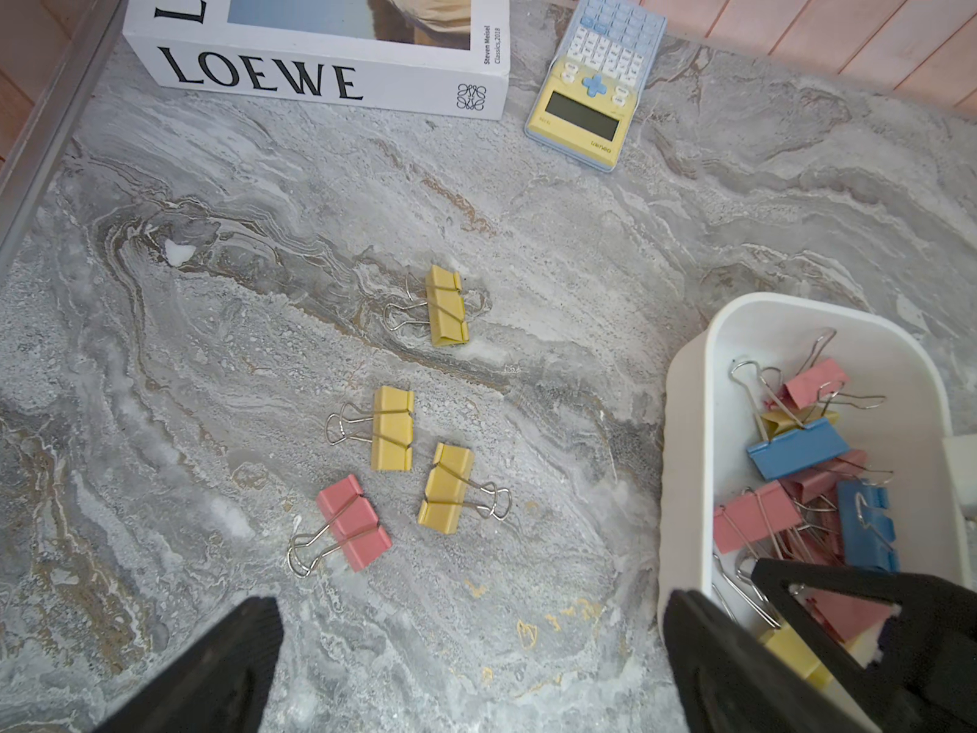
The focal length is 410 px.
> Need the left-right offset of the white storage box near (765, 327) wrt the fingertips.
A. right: 20.3 cm
B. left: 20.3 cm
A
> Does the TCP fall short of the blue binder clip near (863, 502) after 30 cm along its heading?
A. Yes
B. No
B
> Along the gripper's forward direction, how far do the fingertips have left to the white storage box near (765, 327)?
A. 20.5 cm
B. 43.4 cm
C. 9.6 cm
D. 4.5 cm
A
> Should the end effector go left or right so it's aligned with the blue binder clip near (863, 502)?
A. right
B. left
A
